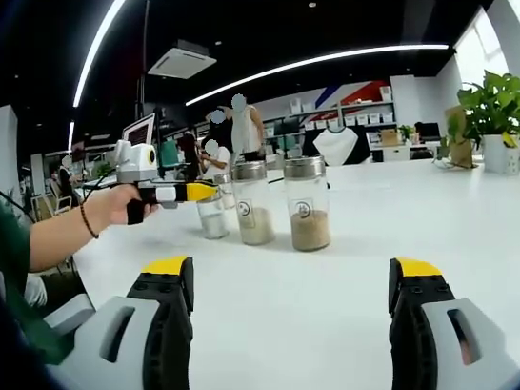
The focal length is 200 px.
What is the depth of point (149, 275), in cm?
7.4
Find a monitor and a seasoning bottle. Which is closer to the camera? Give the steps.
Monitor: pixel (139, 132), depth ≈ 72.4 cm
Seasoning bottle: pixel (305, 174), depth ≈ 23.9 cm
Compare the depths: 23.9 < 72.4
Closer to the camera: seasoning bottle
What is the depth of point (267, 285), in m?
0.188
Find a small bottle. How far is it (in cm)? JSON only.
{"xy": [211, 213], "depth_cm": 31.6}
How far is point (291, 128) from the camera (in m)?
4.071
